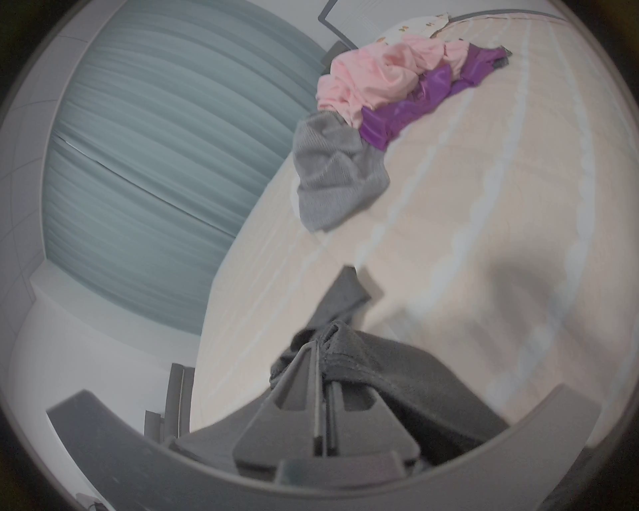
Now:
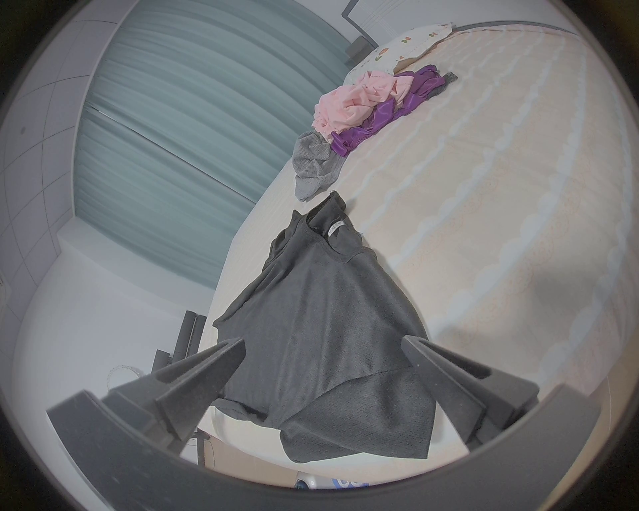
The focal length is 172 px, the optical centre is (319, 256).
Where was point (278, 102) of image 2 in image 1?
[252, 120]
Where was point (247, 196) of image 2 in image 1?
[224, 229]
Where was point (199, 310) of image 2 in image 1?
[186, 361]
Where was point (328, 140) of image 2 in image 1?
[354, 122]
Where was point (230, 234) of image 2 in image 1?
[210, 274]
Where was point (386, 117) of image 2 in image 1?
[445, 89]
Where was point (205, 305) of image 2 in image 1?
[191, 356]
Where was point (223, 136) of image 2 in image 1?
[193, 163]
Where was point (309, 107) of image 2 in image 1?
[287, 123]
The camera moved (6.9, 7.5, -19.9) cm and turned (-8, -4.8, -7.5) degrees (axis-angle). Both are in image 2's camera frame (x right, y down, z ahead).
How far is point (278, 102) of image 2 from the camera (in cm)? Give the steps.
Same point in image 1: (252, 120)
Lens distortion: too large to triangulate
Depth by eye ≈ 108.1 cm
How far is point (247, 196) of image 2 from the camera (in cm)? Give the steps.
Same point in image 1: (224, 229)
Lens distortion: too large to triangulate
Depth by eye ≈ 157.9 cm
